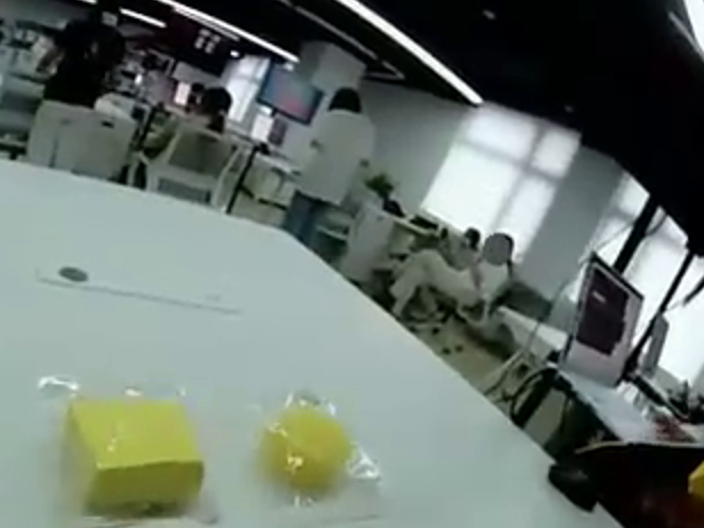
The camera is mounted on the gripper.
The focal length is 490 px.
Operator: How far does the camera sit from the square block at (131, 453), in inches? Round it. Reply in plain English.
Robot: Relative to the camera, the square block at (131, 453) sits at a depth of 11 inches.
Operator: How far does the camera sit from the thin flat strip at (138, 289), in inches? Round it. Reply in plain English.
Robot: Relative to the camera, the thin flat strip at (138, 289) sits at a depth of 23 inches.
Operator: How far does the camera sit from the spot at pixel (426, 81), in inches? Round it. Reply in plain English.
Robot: Relative to the camera, the spot at pixel (426, 81) sits at a depth of 246 inches.
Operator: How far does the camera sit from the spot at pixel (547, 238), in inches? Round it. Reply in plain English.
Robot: Relative to the camera, the spot at pixel (547, 238) sits at a depth of 198 inches.
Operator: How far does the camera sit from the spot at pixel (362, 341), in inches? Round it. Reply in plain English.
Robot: Relative to the camera, the spot at pixel (362, 341) sits at a depth of 33 inches.
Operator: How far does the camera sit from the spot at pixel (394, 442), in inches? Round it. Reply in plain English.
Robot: Relative to the camera, the spot at pixel (394, 442) sits at a depth of 21 inches.
